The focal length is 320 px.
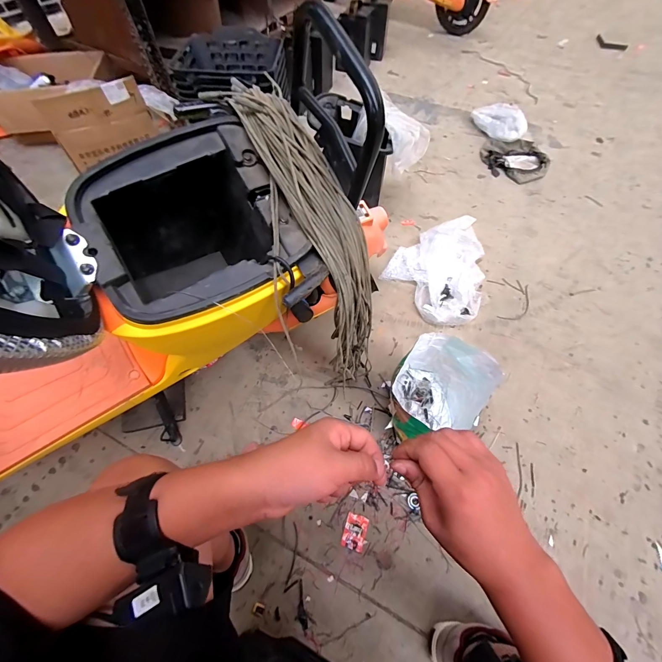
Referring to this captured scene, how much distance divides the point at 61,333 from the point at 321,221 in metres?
0.32

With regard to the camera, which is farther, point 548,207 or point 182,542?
point 548,207

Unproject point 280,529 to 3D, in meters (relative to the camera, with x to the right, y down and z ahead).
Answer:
(-0.117, 0.461, 0.737)

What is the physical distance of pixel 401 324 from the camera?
40.29 inches

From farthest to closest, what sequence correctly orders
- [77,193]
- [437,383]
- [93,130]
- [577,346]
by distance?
[93,130] > [577,346] > [437,383] > [77,193]

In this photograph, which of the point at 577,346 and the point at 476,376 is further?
the point at 577,346

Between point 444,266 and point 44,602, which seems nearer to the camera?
point 44,602

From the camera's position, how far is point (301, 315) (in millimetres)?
527

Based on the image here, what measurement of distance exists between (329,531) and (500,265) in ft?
3.39

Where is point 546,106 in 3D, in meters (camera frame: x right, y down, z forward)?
(1.202, -1.253, 1.767)

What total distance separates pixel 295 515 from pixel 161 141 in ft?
2.56

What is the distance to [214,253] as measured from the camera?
2.310ft

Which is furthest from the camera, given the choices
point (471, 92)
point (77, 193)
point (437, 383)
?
point (471, 92)

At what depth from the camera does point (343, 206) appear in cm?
44.1

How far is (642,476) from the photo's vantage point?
815 millimetres

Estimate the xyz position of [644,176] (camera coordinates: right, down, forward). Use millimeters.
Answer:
(1412, -695, 1428)

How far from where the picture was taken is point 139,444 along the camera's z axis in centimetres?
82.8

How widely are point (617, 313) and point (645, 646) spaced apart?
0.89 meters

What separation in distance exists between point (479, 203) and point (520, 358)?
0.72 meters

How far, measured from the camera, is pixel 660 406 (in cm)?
90.7

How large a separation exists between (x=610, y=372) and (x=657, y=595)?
0.54 meters

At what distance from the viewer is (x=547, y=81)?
1.92 meters

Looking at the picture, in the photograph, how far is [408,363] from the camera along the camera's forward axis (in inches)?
35.50
